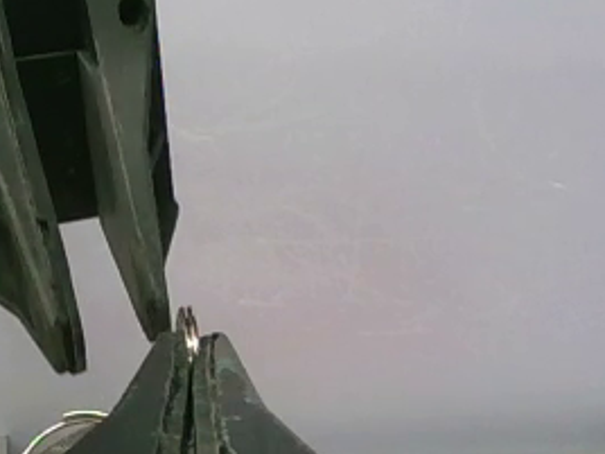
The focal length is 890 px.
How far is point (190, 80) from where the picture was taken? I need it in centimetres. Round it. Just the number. 77
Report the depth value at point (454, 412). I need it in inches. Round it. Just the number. 38
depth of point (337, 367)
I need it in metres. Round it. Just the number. 0.91
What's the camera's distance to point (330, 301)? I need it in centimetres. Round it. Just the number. 88
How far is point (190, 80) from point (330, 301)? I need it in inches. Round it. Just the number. 10
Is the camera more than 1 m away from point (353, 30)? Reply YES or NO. NO.
